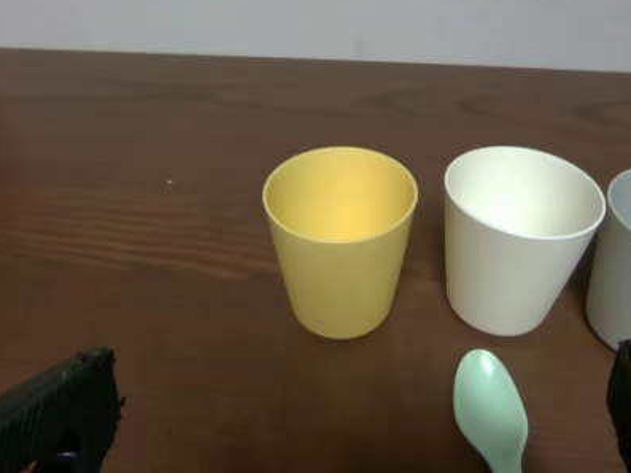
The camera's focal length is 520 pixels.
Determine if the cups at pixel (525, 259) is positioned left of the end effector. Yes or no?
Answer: No.
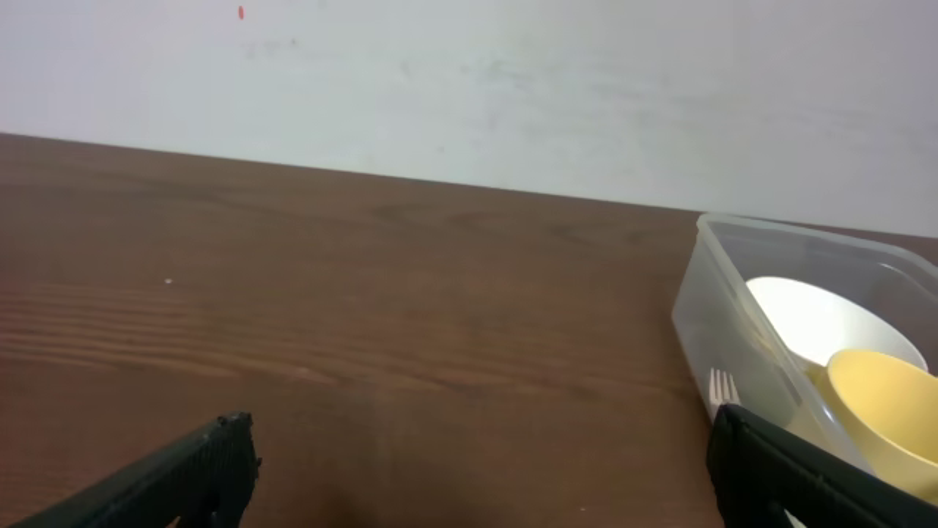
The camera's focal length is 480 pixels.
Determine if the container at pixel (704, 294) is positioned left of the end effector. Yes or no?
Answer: No.
